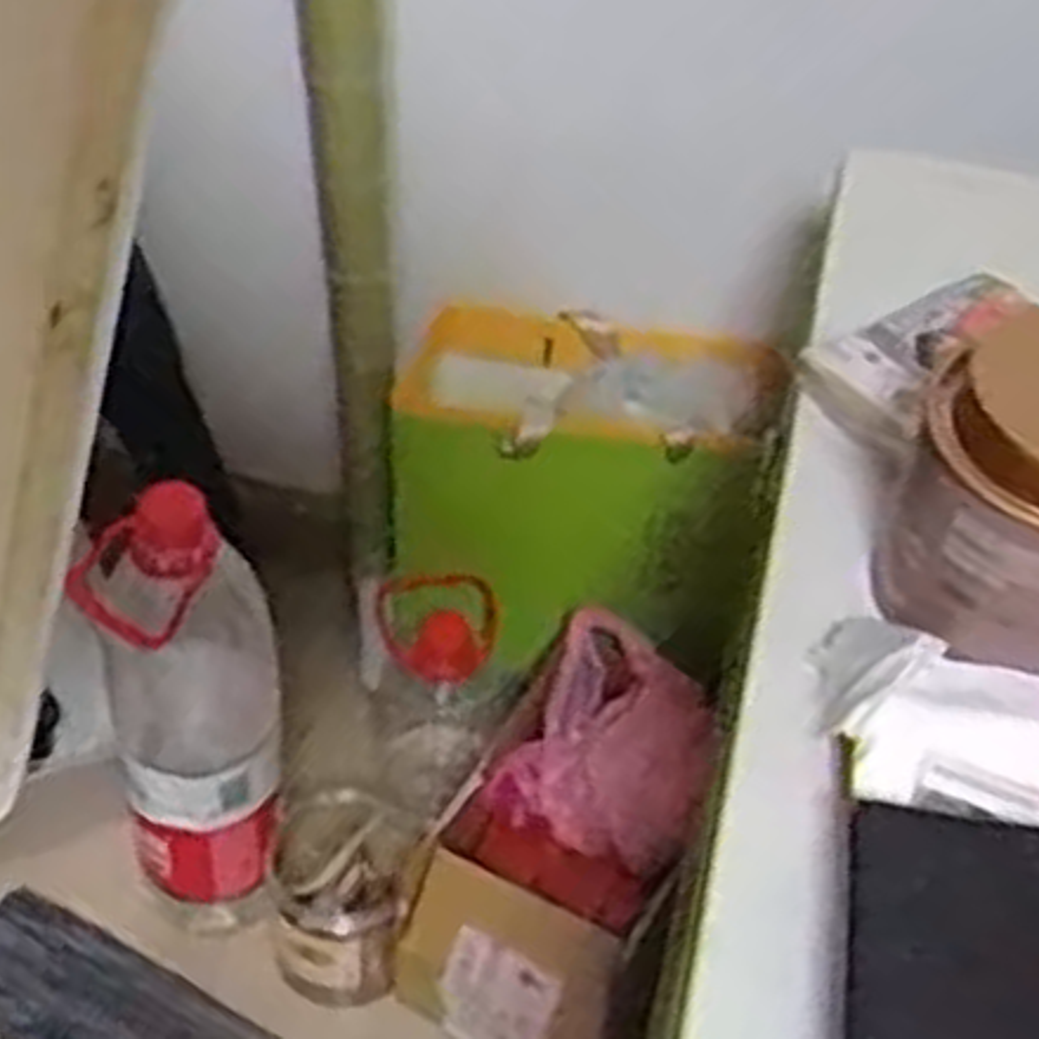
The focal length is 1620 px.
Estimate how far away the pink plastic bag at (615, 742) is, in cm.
87.3
